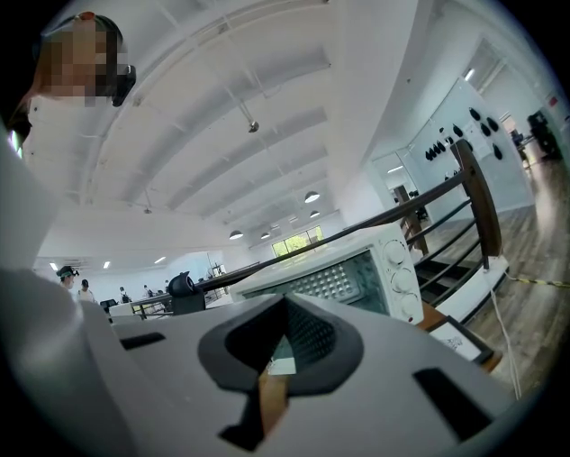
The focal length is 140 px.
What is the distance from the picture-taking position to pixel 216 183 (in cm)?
384.4

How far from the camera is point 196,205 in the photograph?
4337 mm

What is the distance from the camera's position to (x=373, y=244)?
0.806 feet

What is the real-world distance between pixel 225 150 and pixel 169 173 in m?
1.558

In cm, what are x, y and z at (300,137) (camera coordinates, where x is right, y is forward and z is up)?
(42.1, 328.4, 248.5)

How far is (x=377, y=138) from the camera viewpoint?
1878 millimetres

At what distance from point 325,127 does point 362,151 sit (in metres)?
1.552

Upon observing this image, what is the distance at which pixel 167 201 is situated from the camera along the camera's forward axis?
3.490 m

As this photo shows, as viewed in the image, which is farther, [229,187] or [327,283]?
[229,187]

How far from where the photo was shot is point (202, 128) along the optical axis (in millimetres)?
1952

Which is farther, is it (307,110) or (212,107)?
(307,110)

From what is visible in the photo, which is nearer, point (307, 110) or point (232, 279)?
point (232, 279)

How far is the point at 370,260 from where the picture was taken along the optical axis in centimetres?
26.7

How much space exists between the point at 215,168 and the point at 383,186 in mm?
4481

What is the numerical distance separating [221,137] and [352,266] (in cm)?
343.7

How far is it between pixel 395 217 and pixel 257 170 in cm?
413.2

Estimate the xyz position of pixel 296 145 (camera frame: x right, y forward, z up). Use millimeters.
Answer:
(340, 3544, 2389)

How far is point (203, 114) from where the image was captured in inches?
70.51

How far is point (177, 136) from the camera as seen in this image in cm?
193.0

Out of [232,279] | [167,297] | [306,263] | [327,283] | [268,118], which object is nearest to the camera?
[306,263]

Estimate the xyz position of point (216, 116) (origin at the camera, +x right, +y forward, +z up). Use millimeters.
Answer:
(-1235, 1877, 2018)

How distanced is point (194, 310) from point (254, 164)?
12.751 feet

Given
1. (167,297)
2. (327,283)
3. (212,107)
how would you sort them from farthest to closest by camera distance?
1. (212,107)
2. (167,297)
3. (327,283)
